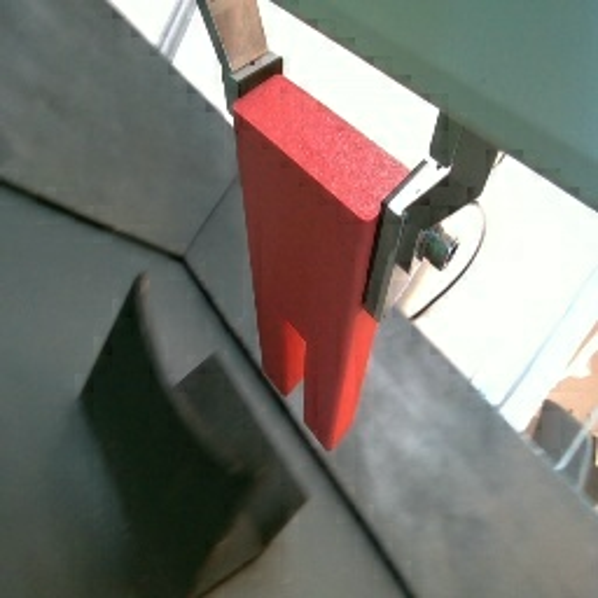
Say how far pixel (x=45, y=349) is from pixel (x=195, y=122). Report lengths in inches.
~15 inches
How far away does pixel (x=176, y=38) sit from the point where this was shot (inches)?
~37 inches
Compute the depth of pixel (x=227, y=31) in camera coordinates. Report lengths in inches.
~7 inches
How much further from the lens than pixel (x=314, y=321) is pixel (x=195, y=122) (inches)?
~13 inches
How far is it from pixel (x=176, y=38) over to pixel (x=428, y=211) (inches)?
~39 inches
